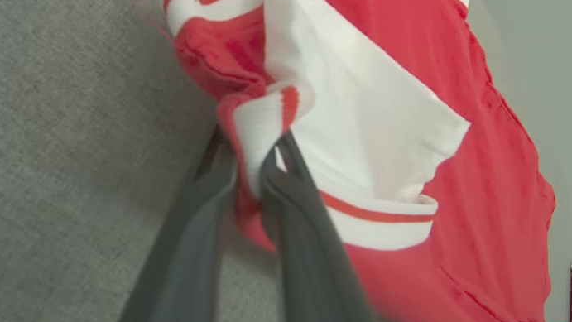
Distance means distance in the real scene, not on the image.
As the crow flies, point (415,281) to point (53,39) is 21.9 cm.
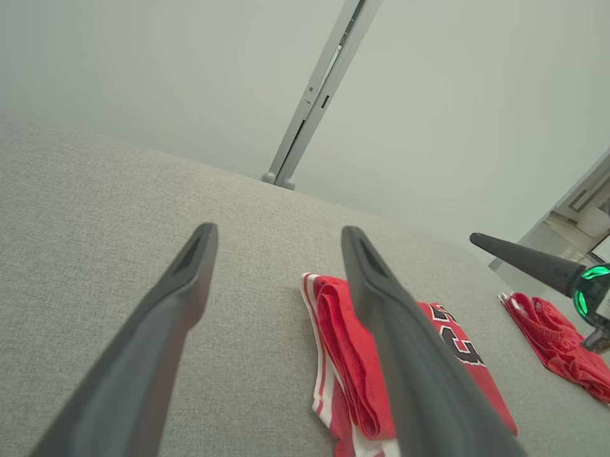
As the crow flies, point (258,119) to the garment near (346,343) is 68.2 cm.
